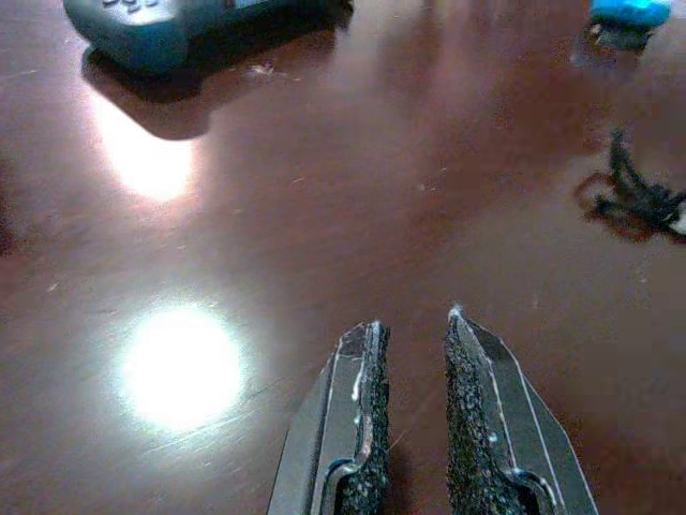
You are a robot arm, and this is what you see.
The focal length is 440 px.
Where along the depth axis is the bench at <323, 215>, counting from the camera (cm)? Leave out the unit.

20.2

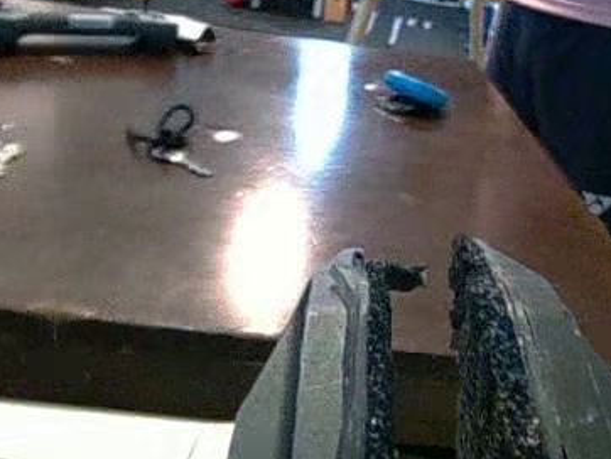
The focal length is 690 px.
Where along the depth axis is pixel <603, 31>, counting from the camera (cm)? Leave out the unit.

96.1

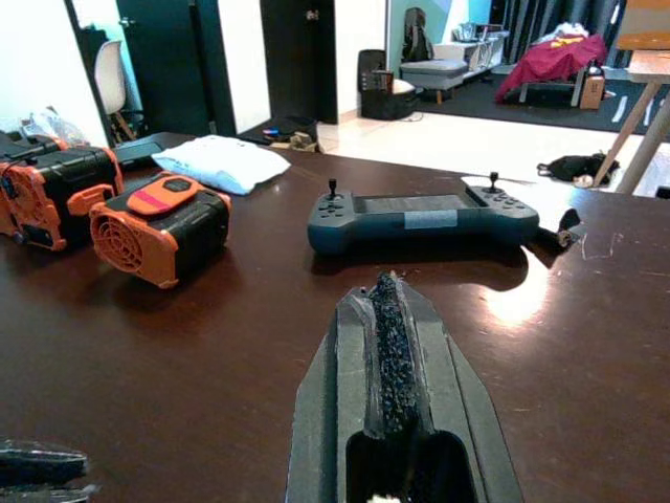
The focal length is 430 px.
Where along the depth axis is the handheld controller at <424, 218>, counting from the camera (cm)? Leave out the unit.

38.4

